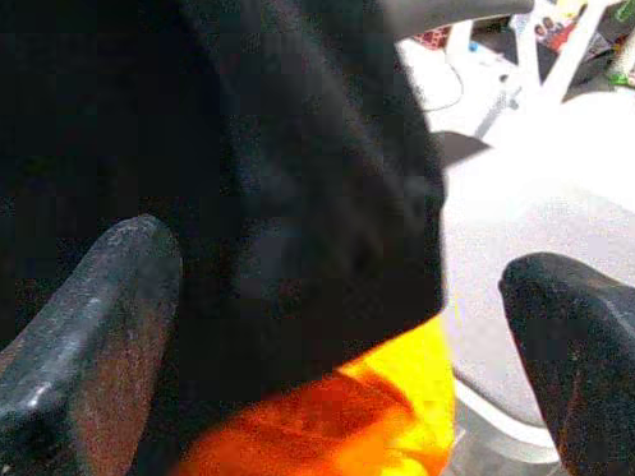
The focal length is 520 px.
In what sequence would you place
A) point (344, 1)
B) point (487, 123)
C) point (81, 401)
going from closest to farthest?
point (81, 401)
point (344, 1)
point (487, 123)

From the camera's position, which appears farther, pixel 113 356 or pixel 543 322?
pixel 543 322

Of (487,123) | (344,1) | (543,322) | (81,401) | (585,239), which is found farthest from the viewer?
(487,123)

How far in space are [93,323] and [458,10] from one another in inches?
24.03

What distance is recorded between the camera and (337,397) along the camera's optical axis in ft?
0.755

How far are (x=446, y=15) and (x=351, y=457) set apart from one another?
502 mm

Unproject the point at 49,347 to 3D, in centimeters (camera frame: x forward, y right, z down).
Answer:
(6.0, -3.2, 1.3)

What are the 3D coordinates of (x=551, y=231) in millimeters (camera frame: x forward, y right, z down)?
(604, 266, -7)

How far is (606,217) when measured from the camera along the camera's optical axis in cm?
63.8

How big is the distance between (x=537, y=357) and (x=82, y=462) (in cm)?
7.2

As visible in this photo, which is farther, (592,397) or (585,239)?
(585,239)

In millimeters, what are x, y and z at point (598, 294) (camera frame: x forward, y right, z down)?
(77, 41, 8)

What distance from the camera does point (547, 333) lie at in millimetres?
87

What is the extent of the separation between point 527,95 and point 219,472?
66.8cm

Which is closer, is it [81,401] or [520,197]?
[81,401]

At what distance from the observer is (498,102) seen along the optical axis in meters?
0.744

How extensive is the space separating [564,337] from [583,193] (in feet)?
2.202

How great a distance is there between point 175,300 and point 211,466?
0.124m

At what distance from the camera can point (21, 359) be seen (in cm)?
5.9

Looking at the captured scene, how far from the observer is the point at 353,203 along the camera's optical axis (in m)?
0.135

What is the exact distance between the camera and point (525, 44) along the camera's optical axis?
68.1 cm

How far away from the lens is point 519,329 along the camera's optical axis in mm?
99

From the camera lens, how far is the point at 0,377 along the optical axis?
5.8 cm
